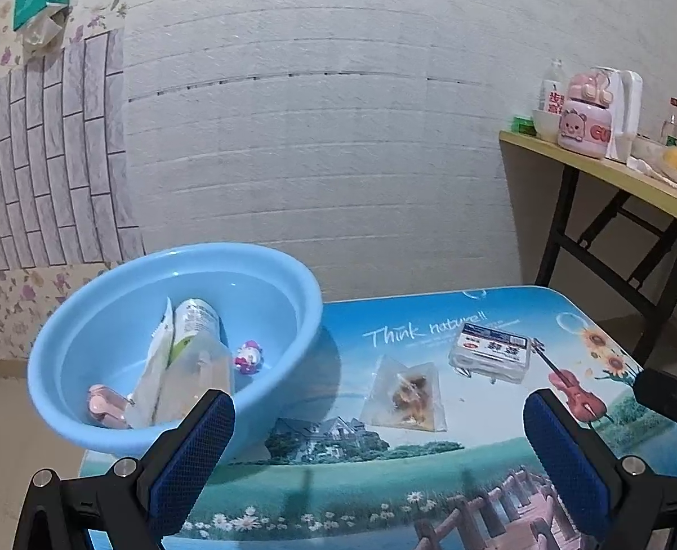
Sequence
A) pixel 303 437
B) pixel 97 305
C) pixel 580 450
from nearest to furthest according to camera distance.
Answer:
pixel 580 450 < pixel 303 437 < pixel 97 305

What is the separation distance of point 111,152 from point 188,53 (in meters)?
0.293

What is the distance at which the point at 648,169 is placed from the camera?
0.438 meters

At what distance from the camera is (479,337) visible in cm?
32.2

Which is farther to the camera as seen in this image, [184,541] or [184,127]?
[184,127]

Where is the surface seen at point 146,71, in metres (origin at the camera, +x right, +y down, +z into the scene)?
(-0.444, -0.454, 0.592)

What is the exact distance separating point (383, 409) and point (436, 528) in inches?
4.55

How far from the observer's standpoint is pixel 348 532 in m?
0.179

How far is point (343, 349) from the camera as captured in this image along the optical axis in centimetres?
35.1

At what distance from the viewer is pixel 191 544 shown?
0.165 meters

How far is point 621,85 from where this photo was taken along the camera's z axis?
0.466m

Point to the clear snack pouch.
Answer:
(408, 393)

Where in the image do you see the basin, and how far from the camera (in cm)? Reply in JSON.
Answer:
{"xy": [266, 270], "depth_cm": 33.1}

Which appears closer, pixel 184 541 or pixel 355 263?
pixel 184 541

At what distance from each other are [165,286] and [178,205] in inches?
19.37

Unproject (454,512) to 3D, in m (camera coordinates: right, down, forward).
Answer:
(0.075, 0.161, 0.185)

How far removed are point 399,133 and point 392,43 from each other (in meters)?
0.212

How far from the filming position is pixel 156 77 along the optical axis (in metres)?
0.604

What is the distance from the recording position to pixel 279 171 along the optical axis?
0.752 meters

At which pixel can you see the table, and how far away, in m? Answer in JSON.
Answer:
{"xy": [436, 479], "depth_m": 0.212}
